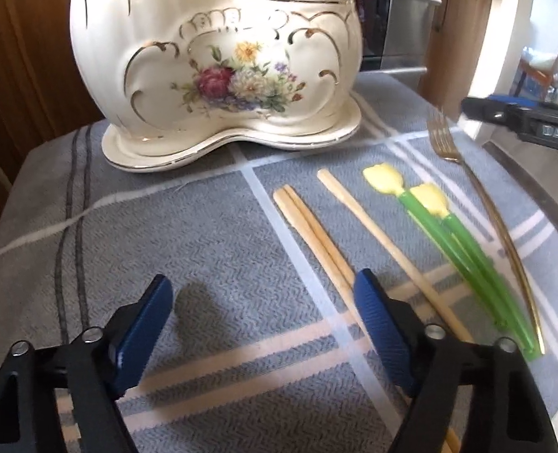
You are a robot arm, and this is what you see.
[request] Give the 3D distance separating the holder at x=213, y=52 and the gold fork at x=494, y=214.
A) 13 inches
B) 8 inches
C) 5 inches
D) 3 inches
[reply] B) 8 inches
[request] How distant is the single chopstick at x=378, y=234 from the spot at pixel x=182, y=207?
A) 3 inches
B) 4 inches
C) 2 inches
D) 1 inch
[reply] B) 4 inches
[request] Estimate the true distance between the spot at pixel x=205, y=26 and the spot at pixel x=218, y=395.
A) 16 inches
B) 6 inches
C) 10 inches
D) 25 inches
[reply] B) 6 inches
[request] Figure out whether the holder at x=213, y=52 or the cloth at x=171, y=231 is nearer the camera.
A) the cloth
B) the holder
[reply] B) the holder
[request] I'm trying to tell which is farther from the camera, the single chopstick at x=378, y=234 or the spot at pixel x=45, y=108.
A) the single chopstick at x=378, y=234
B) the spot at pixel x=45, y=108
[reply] B) the spot at pixel x=45, y=108
